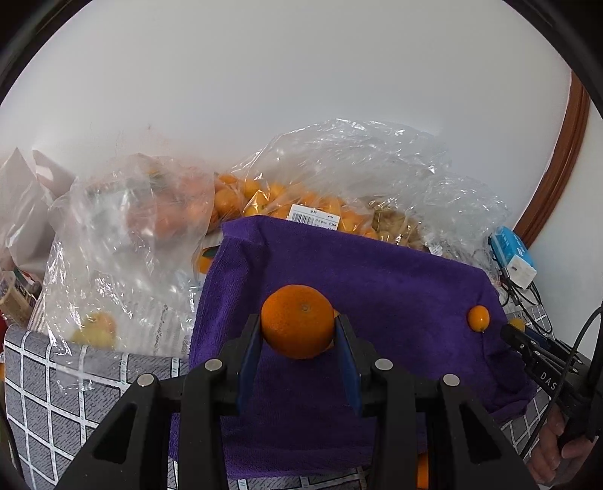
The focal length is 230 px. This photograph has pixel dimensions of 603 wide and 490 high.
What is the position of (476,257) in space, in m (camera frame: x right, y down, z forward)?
(0.329, -0.007, 0.333)

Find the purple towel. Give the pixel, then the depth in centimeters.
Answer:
(384, 286), 24.5 centimeters

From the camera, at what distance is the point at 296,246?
23.4cm

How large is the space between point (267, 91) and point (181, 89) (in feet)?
0.394

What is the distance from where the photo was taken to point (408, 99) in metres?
0.250

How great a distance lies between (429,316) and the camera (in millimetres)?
227

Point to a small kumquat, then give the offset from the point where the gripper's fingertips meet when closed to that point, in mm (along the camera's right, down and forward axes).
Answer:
(478, 318), offset (219, 34, 81)

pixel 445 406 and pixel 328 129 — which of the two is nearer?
pixel 445 406

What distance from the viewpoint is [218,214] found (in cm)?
25.8

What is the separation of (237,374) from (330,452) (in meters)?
0.087

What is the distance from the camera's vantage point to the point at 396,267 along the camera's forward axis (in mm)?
253

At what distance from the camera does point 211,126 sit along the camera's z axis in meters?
0.266

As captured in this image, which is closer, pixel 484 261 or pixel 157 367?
pixel 157 367

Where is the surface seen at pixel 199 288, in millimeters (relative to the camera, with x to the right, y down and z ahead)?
(-80, 22, 176)

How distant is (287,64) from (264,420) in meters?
0.368

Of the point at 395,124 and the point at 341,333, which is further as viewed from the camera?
the point at 395,124

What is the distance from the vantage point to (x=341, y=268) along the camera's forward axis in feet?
0.794

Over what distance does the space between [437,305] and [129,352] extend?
0.319 meters

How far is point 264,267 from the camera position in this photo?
21.4cm
